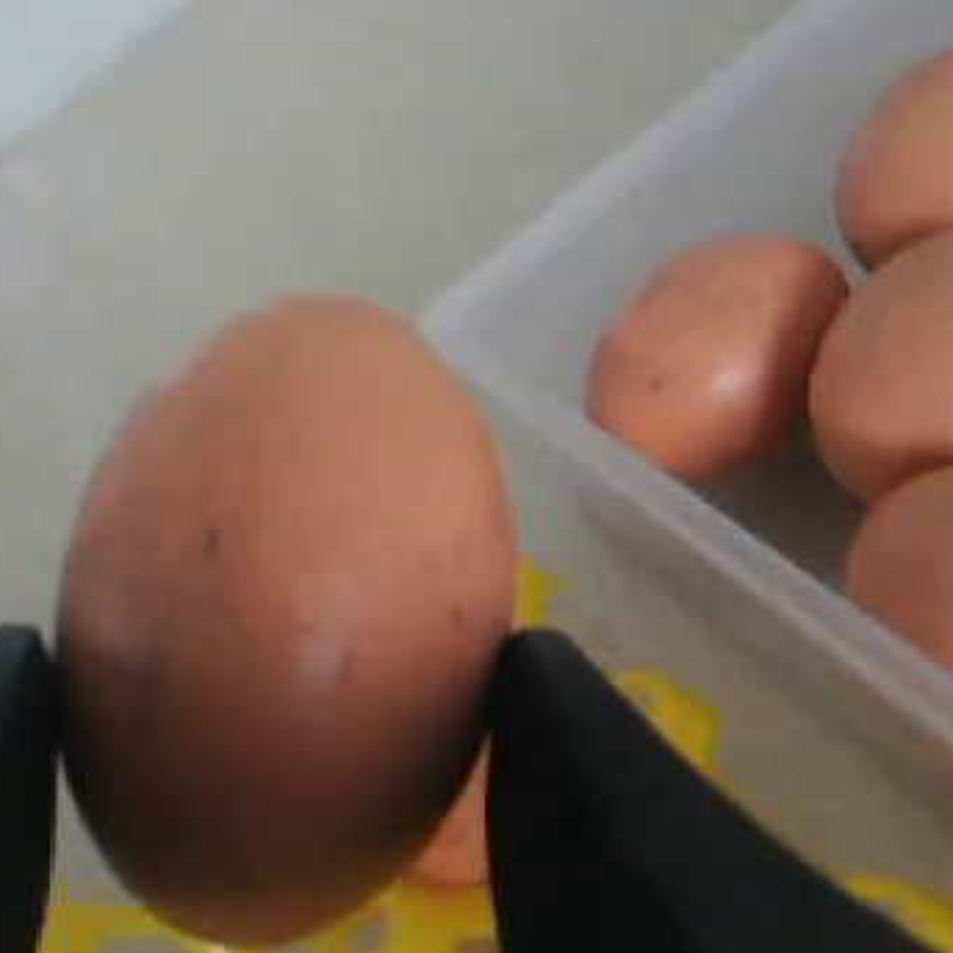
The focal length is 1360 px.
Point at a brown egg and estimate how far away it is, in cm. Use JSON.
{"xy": [295, 569], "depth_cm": 10.4}
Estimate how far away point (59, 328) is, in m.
0.56
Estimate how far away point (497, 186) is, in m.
0.44
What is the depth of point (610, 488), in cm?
22.9
